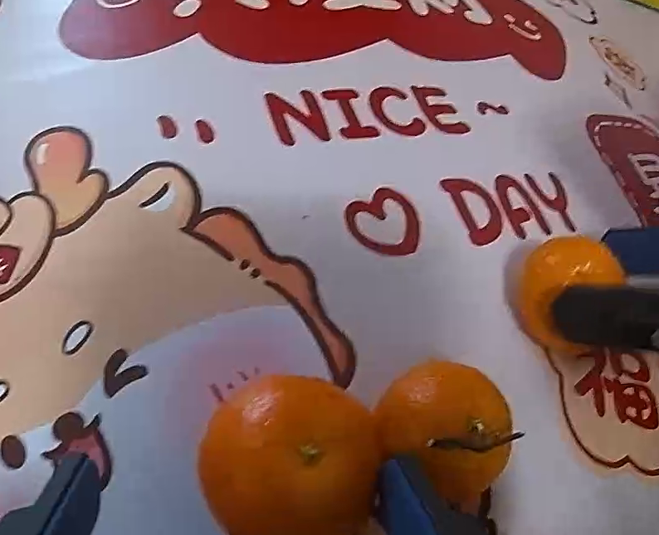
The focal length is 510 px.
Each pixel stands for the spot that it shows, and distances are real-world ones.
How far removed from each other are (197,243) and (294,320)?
4.2cm

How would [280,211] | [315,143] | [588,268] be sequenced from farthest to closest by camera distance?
1. [315,143]
2. [280,211]
3. [588,268]

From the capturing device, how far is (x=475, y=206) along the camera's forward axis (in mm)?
203

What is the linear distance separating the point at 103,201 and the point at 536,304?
0.503ft

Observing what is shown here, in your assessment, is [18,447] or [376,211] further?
[376,211]

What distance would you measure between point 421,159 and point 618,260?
9.1cm

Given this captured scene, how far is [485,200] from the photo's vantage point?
20.6 cm

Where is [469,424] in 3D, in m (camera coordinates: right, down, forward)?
(0.037, 0.038, 0.123)

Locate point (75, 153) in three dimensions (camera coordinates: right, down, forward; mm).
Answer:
(-95, -47, 175)

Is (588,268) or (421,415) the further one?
(588,268)

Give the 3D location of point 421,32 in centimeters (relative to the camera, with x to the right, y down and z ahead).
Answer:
(5.6, -13.2, 26.4)

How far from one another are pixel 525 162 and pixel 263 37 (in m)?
0.137

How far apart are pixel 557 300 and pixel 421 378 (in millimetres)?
54

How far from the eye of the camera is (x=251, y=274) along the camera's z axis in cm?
16.4

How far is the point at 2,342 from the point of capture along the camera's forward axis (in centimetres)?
13.3

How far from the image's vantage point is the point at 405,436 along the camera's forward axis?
12.3cm

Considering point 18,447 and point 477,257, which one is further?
point 477,257

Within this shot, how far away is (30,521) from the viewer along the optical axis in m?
0.069

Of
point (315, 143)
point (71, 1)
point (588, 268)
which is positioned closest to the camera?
point (588, 268)

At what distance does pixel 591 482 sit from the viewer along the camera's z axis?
0.508 feet

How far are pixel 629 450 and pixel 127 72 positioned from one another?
0.259 m

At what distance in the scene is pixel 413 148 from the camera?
211 millimetres

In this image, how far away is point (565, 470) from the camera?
0.508 feet
